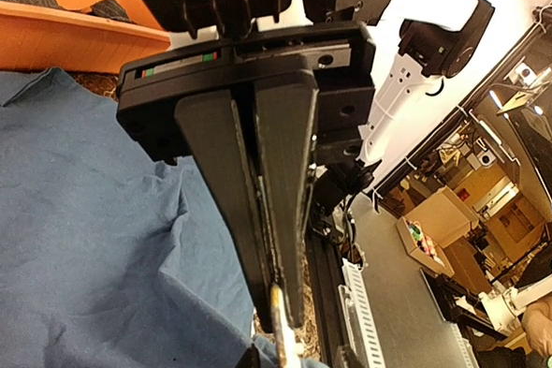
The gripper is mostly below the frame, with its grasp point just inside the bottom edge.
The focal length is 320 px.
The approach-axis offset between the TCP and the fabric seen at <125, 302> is 112 millimetres.
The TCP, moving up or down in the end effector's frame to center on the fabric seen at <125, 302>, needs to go 96 millimetres down.
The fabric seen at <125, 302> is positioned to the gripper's left.
